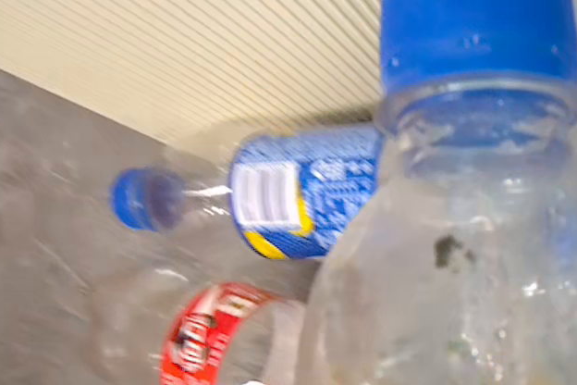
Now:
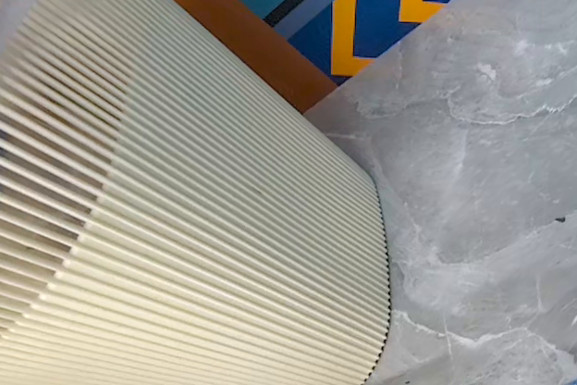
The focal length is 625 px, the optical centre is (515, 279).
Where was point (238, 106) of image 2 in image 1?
out of view
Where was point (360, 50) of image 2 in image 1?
out of view
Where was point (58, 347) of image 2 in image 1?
out of view
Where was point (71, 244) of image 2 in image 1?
out of view
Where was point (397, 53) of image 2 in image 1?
out of view
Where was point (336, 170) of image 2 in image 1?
out of view
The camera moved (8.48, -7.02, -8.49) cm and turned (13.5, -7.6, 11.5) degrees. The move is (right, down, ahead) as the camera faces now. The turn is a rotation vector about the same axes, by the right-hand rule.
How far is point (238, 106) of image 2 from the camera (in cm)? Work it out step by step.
Match in image 1: out of view, so can't triangulate
Estimated depth ≈ 35.6 cm
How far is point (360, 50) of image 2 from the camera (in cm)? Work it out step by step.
Match in image 1: out of view, so can't triangulate
Estimated depth ≈ 57.2 cm
